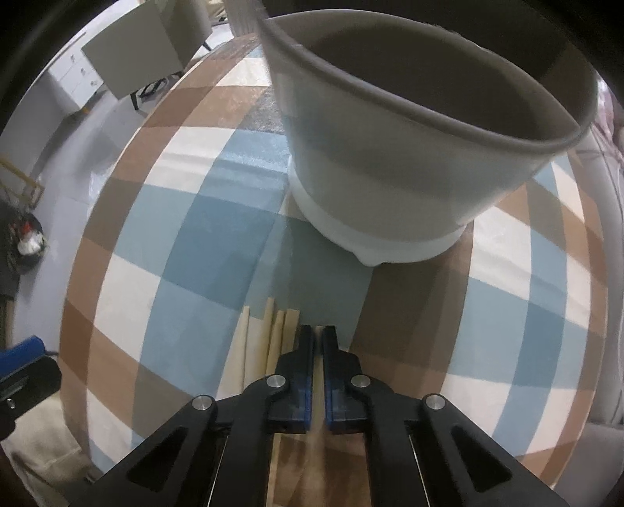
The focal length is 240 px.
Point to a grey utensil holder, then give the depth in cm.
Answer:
(390,176), 6.2 cm

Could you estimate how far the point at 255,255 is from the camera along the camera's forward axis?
14.0 centimetres

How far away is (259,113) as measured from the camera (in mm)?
165

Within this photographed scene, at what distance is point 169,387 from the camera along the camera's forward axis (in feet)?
0.404

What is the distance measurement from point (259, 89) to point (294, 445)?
0.931 ft

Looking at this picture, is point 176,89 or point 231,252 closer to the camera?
point 231,252

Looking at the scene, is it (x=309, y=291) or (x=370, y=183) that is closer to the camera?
(x=370, y=183)

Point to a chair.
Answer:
[133, 59]

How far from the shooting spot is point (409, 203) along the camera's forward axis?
0.073 m

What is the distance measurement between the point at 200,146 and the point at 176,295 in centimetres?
12.0

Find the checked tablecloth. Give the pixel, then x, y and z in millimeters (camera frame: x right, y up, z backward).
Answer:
(187,234), at (-88, 25, -144)

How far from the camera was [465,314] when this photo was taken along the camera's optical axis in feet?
0.432

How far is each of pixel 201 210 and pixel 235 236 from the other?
0.116 ft

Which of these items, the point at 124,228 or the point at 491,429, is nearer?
the point at 491,429

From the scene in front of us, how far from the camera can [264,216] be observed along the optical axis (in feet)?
0.477

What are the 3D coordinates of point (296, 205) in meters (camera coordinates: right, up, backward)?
(-0.014, 0.041, -0.146)

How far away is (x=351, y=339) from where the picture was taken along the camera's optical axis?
130 mm

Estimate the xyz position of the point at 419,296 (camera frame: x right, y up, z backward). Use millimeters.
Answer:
(60, -15, -134)

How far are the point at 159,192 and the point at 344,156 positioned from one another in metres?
0.162

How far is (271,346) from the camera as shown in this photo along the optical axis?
130 mm
